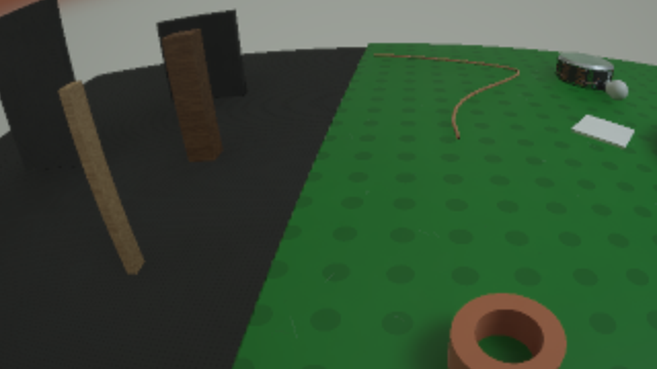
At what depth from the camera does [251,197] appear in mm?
2102

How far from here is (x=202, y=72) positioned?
2306 mm

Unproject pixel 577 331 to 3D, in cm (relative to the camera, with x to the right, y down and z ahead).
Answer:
(12.6, 7.3, 18.7)

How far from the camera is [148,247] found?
1.832 metres

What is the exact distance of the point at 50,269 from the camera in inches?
69.14

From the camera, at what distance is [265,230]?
185.2 cm

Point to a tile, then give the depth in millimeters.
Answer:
[604,132], 384 millimeters

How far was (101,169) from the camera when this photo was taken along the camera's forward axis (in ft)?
4.823

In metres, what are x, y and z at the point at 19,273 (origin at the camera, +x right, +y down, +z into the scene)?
(-1.536, 0.385, 1.751)

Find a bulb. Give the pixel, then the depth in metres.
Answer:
(612, 89), 0.468 metres

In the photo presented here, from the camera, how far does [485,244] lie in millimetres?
255

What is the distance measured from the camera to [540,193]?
0.299 m
